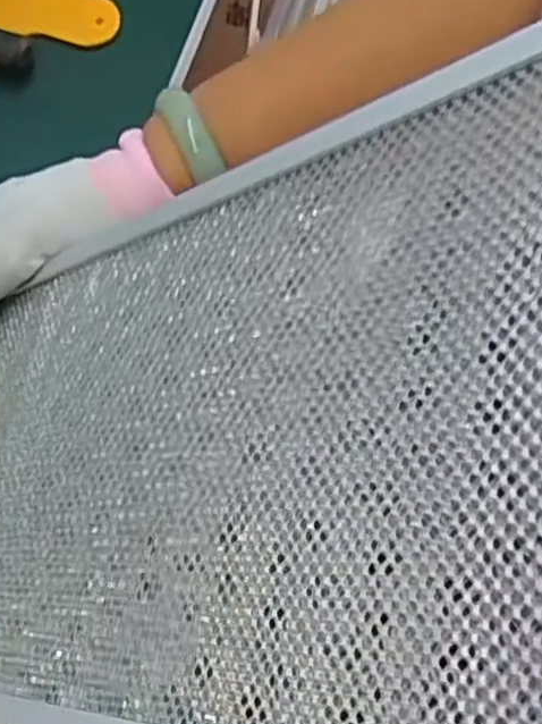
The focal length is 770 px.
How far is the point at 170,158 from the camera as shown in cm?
37.0

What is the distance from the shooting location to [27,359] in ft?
1.112

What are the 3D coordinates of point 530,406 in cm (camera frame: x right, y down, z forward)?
(6.4, 1.4, 20.5)

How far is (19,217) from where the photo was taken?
36.2 centimetres

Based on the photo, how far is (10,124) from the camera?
0.482 metres

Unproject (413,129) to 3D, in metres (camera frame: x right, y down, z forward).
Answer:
(0.039, -0.064, 0.253)

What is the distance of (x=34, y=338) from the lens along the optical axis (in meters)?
0.342

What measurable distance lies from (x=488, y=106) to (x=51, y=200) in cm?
20.5

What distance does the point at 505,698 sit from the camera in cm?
16.0

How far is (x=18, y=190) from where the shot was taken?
373 mm

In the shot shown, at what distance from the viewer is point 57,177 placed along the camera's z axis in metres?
0.376

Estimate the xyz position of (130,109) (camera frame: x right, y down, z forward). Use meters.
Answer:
(-0.091, -0.150, 0.516)

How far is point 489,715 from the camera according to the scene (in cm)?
16.0
